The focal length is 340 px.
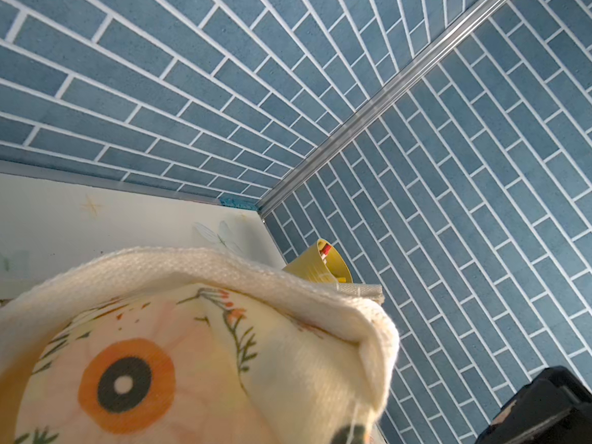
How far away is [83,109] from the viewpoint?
456 mm

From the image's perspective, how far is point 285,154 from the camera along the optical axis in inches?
32.36

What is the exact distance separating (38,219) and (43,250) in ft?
0.137

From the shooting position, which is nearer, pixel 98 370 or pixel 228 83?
pixel 98 370

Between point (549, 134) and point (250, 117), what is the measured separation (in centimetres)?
60.6

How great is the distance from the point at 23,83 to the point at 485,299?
839 mm

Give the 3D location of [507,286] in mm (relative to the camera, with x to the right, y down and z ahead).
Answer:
(461, 133, 711)

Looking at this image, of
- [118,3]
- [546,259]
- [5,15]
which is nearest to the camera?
[5,15]

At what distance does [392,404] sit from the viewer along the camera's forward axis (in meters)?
0.802

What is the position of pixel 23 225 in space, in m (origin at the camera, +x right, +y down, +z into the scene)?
(-0.308, 0.005, 0.407)

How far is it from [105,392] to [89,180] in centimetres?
53.3

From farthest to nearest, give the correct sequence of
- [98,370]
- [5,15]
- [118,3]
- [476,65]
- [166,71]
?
[476,65] → [166,71] → [118,3] → [5,15] → [98,370]

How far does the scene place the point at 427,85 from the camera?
2.633 feet

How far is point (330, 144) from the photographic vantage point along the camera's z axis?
2.875 feet

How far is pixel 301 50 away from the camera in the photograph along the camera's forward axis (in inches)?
22.83

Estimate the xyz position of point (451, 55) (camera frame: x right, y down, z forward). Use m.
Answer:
(0.351, -0.343, 0.783)

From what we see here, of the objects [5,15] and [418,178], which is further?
[418,178]

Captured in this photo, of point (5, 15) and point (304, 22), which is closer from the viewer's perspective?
point (5, 15)

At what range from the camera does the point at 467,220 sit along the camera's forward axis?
75.2 centimetres

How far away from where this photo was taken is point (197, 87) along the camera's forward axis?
1.719ft

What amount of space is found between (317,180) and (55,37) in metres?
0.616

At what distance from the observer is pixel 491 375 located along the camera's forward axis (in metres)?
0.715

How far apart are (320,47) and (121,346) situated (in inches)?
23.33
